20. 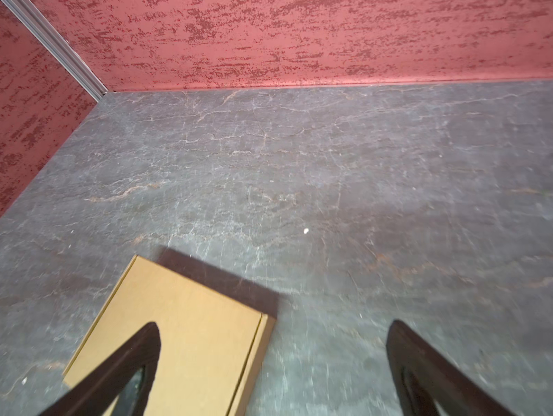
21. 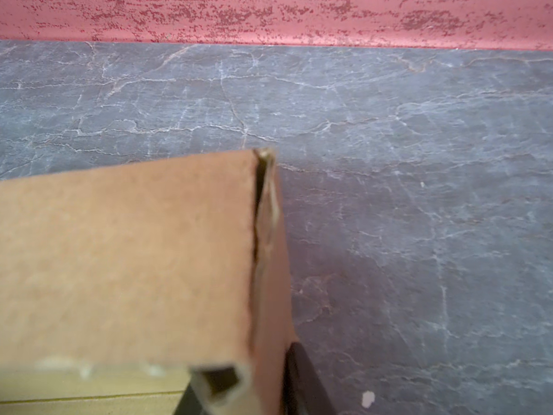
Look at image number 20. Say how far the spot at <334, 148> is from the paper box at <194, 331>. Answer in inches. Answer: 12.0
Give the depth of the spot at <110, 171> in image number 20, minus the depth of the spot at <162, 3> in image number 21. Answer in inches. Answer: 5.1
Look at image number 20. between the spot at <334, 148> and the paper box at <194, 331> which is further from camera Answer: spot at <334, 148>
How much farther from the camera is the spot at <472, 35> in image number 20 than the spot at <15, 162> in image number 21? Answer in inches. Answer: 2.9
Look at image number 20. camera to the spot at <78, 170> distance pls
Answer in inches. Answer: 19.9
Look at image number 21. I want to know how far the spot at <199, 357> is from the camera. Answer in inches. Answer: 2.4
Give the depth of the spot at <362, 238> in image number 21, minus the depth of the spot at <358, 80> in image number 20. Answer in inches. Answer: -9.2
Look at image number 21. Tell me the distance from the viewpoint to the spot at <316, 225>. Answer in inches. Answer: 8.3
